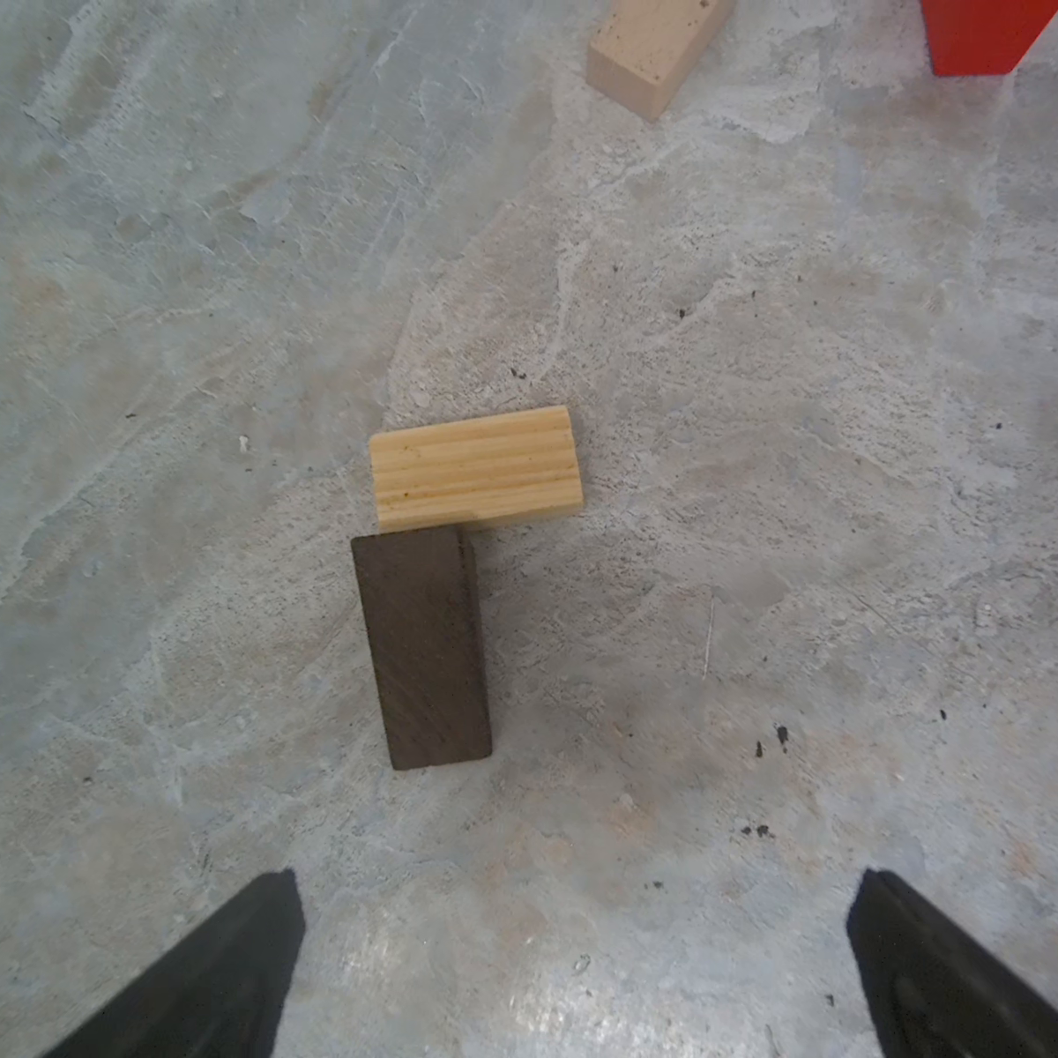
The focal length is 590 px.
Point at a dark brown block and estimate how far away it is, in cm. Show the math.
Pixel: (414, 567)
Edge pixels: (409, 530), (442, 763)
Apparent size = sqrt((442 - 409)^2 + (763 - 530)^2) = 235 px
Physical size ≈ 6.4 cm
Depth = focal length * physical size / apparent size = 590 * 6.4 / 235 = 16.1 cm
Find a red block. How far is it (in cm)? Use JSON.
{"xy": [985, 34], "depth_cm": 20.4}
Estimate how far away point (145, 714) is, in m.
0.174
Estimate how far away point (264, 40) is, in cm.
21.3
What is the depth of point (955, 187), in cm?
21.0
